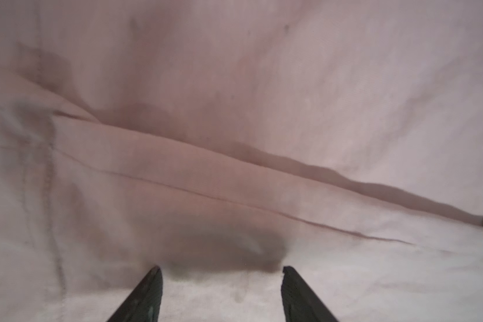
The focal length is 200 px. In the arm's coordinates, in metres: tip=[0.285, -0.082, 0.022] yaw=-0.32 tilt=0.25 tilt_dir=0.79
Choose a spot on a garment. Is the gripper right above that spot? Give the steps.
Garment: at (182, 134)
Going straight down, the gripper lands at: (219, 265)
Offset right in the picture: about -0.016 m
Offset up in the picture: about 0.065 m
Picture right, in the arm's axes = (cos(yaw), sin(yaw)) = (cos(-0.32), sin(-0.32)) = (0.949, -0.315)
Picture up, in the arm's axes = (-sin(yaw), cos(yaw)) = (0.315, 0.949)
Move = offset right * picture right + offset up * picture up = -0.016 * (0.949, -0.315) + 0.065 * (0.315, 0.949) = (0.005, 0.067) m
Target = tip + move = (0.285, -0.082) + (0.005, 0.067) = (0.290, -0.015) m
Distance to move = sqrt(0.005^2 + 0.067^2) = 0.067 m
Lined up (within 0.02 m)? 0.067 >= 0.02, so no
